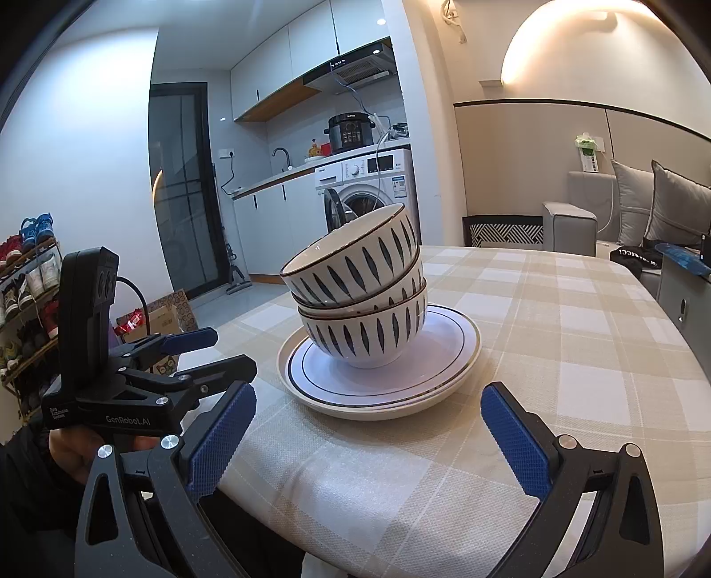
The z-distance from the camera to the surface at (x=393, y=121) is 146.3 centimeters.
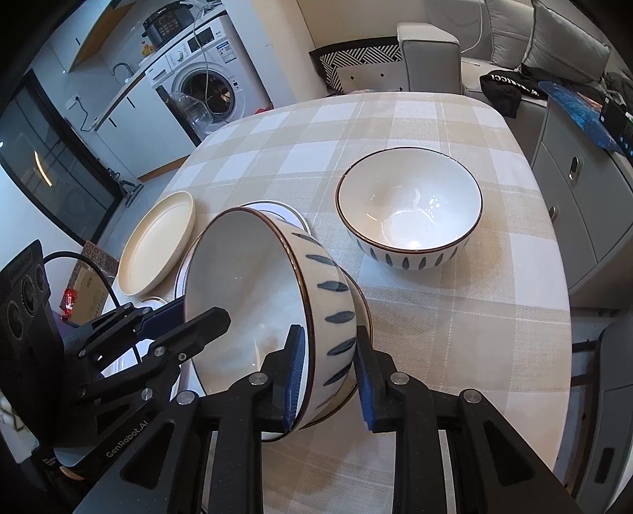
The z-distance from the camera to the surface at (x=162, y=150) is 139.8 centimeters.
